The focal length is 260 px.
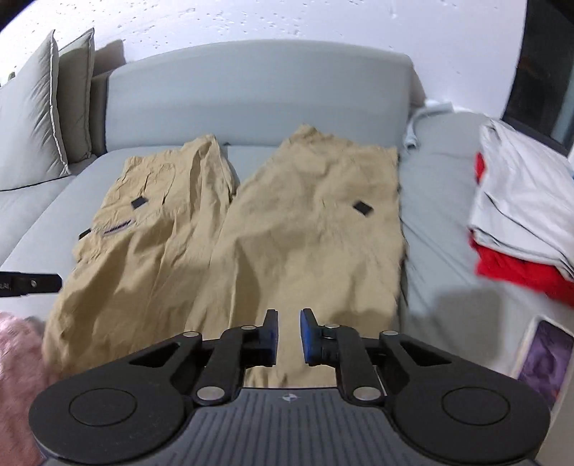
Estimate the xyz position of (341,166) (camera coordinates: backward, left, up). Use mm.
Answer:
(-396, -78, 134)

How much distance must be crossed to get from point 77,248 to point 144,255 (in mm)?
145

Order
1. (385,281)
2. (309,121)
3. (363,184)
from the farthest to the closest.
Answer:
(309,121), (363,184), (385,281)

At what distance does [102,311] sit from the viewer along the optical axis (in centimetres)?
21.4

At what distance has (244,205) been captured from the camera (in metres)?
0.318

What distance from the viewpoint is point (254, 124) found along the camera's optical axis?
502 millimetres

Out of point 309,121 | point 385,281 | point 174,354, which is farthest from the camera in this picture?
point 309,121

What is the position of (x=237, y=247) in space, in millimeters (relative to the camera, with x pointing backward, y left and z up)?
(-253, 52, 4)

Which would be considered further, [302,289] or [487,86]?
[487,86]

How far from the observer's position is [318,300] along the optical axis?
238 millimetres

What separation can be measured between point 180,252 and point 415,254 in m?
0.270

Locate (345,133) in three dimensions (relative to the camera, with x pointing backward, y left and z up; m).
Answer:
(-0.469, -0.104, 0.228)

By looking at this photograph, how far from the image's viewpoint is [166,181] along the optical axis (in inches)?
16.16

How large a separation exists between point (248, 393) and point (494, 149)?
36.0cm

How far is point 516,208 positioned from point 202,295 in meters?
0.324

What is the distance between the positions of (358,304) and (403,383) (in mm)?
178

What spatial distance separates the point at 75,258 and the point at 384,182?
18.57 inches

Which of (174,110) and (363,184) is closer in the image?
(363,184)

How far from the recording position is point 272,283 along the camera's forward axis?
0.830 ft

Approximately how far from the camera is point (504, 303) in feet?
0.657

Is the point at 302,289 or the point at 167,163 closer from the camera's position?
the point at 302,289

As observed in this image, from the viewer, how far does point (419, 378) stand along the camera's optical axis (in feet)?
0.190

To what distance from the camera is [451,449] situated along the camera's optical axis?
0.033 m
